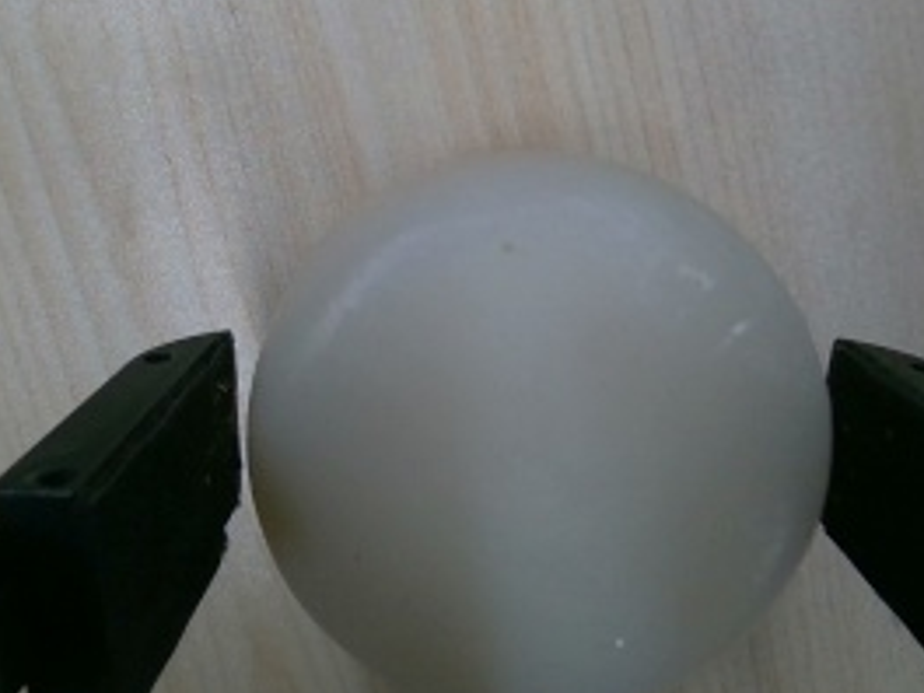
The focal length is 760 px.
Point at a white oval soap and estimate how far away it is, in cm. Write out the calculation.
Pixel: (540, 393)
Opposite edges: (277, 560), (796, 316)
Span in the image = √((796 − 277)² + (560 − 316)²) = 573 px
Real span ≈ 6.1 cm
Distance from the camera = focal length × real span / span in the image = 760 × 6.1 / 573 = 8.1 cm
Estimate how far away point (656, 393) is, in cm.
7.9
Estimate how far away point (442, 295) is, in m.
0.08
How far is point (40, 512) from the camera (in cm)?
6.1
